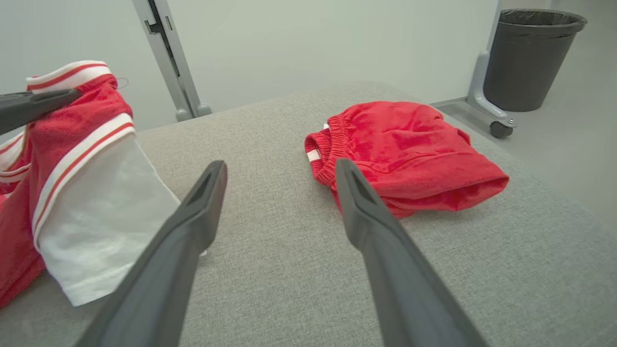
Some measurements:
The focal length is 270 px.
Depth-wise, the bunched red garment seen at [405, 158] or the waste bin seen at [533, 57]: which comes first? The bunched red garment.
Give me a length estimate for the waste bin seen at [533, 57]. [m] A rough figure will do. Approx. 0.37 m.
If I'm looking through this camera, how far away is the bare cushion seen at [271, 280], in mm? Approx. 238 mm.
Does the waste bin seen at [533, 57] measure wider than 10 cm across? Yes.
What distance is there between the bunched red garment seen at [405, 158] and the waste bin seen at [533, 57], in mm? Approx. 1034 mm.
